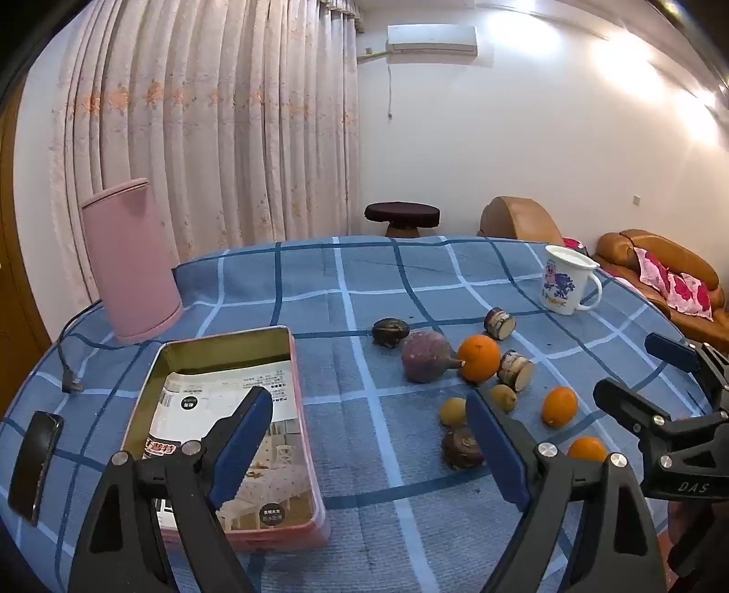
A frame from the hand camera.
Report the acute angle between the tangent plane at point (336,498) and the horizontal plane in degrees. 0 degrees
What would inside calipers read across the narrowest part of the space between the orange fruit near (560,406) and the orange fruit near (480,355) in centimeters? 6 centimetres
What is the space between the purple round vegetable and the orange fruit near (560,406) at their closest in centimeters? 9 centimetres
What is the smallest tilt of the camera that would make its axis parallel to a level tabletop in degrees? 28 degrees
